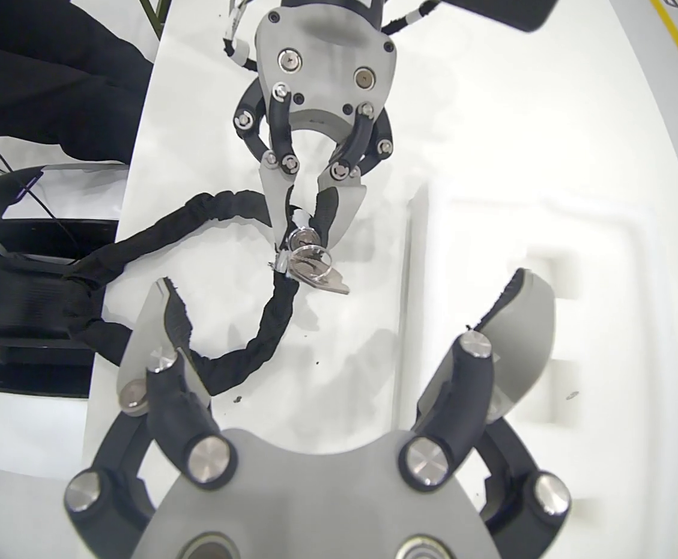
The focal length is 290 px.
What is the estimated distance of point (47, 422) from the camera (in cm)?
42.8

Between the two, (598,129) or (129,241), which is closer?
(129,241)

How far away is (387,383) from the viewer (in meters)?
0.24

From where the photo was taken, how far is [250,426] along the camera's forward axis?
23.4 centimetres

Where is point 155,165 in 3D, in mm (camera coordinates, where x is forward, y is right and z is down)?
(272, -188, -116)

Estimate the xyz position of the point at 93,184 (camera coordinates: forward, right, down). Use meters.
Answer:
(0.502, -0.470, -0.180)

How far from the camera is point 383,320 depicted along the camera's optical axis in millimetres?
253

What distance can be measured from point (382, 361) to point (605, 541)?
0.21 m

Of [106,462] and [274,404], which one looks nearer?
[106,462]

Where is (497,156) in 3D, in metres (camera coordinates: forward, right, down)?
(0.285, 0.163, -0.127)

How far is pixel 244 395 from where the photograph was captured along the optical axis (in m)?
0.24

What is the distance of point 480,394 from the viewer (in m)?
0.07

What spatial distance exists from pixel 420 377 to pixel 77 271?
0.970 feet

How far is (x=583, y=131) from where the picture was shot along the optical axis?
29.2 centimetres

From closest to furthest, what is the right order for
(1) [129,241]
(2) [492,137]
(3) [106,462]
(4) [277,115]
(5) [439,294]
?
(3) [106,462], (4) [277,115], (5) [439,294], (1) [129,241], (2) [492,137]

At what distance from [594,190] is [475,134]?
136 millimetres

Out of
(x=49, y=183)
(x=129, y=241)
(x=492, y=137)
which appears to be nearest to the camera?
(x=129, y=241)

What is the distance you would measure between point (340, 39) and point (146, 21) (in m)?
1.46

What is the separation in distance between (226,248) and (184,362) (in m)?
0.20

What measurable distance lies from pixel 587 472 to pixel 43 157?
91.7 centimetres

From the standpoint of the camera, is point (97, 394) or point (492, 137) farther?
point (492, 137)

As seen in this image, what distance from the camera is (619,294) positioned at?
22.5cm

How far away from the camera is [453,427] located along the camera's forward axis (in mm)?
68
